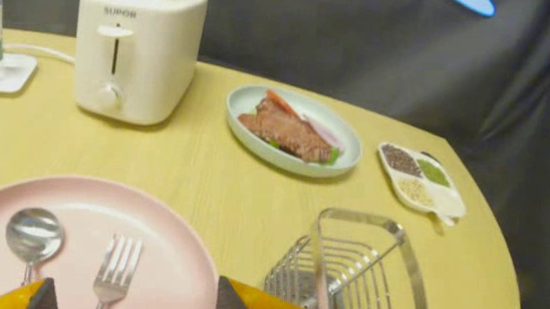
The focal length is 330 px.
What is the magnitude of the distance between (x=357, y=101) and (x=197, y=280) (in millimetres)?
683

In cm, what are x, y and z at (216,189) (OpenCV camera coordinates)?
(-5.9, 4.0, 33.0)

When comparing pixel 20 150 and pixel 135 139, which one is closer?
pixel 20 150

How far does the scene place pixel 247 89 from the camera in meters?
0.50

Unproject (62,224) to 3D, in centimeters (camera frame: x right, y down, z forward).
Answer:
(-16.2, 6.6, 21.4)

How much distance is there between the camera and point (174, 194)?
303 millimetres

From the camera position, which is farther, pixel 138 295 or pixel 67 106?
pixel 67 106

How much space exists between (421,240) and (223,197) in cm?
26.8

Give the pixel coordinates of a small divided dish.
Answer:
(421, 181)

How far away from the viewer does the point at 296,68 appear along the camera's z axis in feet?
2.45

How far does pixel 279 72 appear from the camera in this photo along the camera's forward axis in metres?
0.75

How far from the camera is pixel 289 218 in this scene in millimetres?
336

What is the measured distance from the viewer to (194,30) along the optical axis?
0.39 meters

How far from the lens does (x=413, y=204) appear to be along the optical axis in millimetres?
418

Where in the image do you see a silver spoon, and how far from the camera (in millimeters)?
(34, 236), 187 millimeters

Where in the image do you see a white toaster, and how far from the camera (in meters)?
(138,52), 0.306 meters

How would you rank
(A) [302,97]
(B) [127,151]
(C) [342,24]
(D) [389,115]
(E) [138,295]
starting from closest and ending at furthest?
(E) [138,295]
(B) [127,151]
(A) [302,97]
(C) [342,24]
(D) [389,115]

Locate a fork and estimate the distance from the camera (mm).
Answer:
(99, 308), 175 mm

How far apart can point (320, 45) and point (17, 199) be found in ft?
2.24

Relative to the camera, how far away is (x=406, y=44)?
707 mm

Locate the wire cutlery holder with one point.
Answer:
(355, 268)

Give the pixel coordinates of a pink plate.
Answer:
[160,223]

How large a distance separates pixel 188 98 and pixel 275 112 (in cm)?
13.3
